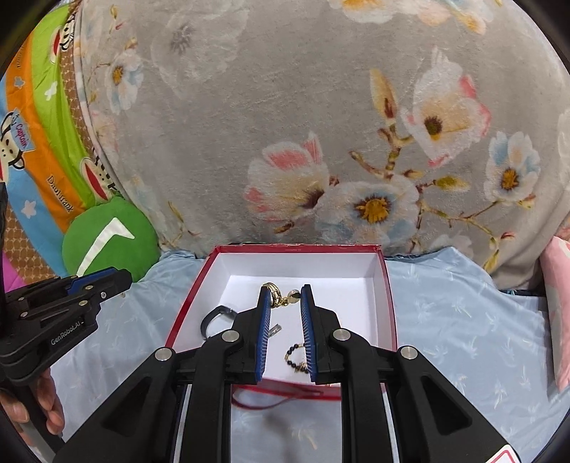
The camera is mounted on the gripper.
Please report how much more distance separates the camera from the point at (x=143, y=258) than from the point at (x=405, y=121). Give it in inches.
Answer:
approximately 12.4 in
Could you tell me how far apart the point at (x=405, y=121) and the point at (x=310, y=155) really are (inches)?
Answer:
approximately 6.7 in
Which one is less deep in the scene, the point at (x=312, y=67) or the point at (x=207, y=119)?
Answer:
the point at (x=312, y=67)
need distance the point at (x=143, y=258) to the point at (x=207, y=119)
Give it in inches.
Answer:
approximately 18.9 in
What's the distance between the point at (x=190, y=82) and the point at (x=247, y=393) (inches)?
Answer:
approximately 21.0 in
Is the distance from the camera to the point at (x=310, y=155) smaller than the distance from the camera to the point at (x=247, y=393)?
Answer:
no
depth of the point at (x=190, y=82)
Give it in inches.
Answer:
approximately 11.5 in
